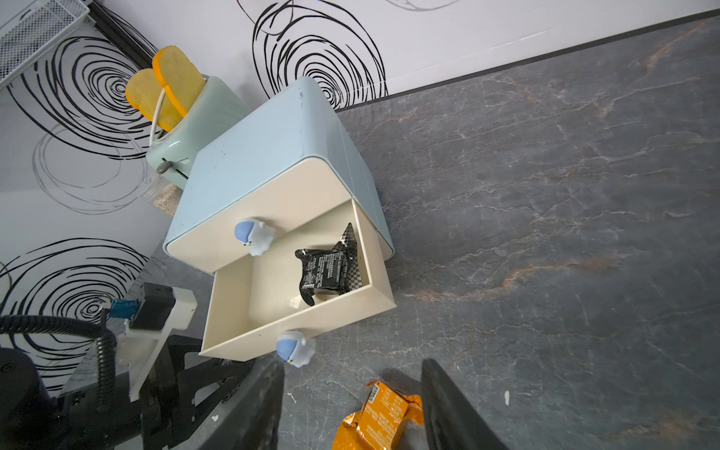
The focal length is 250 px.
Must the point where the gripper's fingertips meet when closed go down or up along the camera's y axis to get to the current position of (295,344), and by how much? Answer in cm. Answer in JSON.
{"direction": "down", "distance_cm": 3.7}

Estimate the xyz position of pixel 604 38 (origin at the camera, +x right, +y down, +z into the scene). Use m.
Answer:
(0.322, -0.220, 0.320)

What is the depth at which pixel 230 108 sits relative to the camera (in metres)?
0.518

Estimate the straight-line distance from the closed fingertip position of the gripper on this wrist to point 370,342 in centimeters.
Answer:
17.8

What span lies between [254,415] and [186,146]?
468 mm

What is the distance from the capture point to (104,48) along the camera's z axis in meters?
0.597

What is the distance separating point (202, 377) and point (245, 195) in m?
0.197

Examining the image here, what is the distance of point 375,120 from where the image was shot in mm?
449

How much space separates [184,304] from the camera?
0.770 feet

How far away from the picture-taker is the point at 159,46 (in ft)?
2.060

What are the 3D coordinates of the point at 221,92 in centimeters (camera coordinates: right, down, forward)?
(-26.4, -24.7, 50.6)

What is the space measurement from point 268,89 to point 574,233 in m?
0.645

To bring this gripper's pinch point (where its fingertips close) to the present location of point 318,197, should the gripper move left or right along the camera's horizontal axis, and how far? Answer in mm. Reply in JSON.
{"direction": "left", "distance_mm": 29}

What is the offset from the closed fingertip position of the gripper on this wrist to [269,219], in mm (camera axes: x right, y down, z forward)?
(-72, -54, 122)

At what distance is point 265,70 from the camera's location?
0.578 metres

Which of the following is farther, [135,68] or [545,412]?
[135,68]

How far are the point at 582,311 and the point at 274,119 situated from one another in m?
0.296

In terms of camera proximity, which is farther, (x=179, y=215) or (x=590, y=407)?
(x=179, y=215)

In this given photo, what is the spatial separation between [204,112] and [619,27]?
623mm

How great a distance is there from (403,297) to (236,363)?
0.215 m

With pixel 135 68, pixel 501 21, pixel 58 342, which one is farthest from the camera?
pixel 135 68

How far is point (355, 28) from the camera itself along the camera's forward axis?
444 millimetres

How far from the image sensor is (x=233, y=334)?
252 mm

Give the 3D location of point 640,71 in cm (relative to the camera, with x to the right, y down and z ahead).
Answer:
(30.1, -14.8, 26.2)

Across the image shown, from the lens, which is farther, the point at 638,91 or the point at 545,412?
the point at 638,91

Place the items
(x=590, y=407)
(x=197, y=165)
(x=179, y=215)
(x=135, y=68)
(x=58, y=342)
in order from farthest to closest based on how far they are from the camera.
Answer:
(x=135, y=68) → (x=58, y=342) → (x=197, y=165) → (x=179, y=215) → (x=590, y=407)

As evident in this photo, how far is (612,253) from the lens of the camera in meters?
0.201
